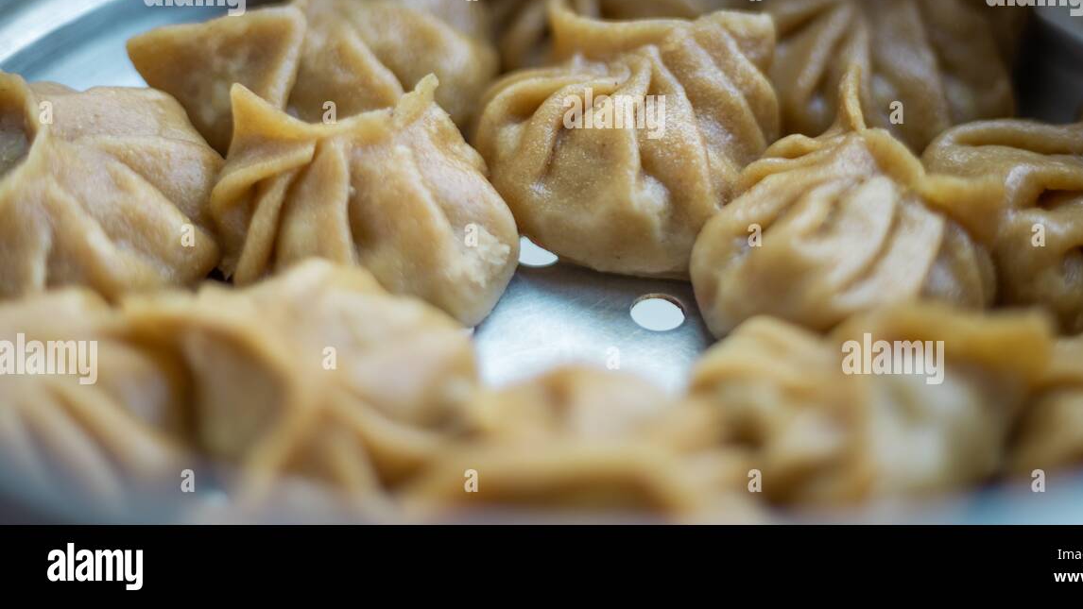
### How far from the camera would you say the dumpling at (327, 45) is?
around 34.3 centimetres

